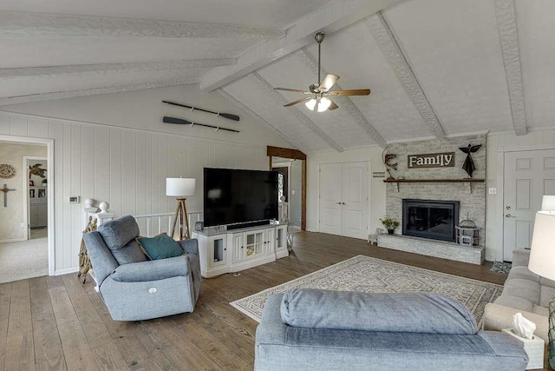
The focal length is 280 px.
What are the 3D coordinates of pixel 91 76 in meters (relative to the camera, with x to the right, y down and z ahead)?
(-2.33, -1.36, 3.49)

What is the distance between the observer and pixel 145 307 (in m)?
2.63

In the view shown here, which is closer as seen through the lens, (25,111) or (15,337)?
(15,337)

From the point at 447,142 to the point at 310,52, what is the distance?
3.48m

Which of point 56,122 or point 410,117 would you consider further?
point 410,117

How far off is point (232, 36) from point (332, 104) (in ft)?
4.83

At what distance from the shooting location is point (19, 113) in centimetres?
380

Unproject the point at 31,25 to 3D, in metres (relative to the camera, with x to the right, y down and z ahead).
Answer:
(-1.78, -1.16, 2.02)

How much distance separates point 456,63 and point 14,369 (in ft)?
18.3

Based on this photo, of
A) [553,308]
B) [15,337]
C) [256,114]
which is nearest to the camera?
[553,308]

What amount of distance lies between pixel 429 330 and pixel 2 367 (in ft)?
9.55

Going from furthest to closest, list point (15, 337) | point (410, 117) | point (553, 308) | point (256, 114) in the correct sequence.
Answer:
1. point (256, 114)
2. point (410, 117)
3. point (15, 337)
4. point (553, 308)

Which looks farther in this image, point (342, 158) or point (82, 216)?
point (342, 158)

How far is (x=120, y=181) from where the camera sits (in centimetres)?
466

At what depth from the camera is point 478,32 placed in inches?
128

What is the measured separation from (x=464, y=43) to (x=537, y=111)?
81.5 inches

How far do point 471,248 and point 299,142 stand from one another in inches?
177

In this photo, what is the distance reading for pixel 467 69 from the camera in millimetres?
3846

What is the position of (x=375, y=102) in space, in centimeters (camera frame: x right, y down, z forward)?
(180, -151, 509)

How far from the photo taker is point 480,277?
13.6 ft

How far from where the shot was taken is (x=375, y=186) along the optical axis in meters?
6.78

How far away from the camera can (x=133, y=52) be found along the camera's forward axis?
3.19 meters

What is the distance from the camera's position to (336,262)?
487cm
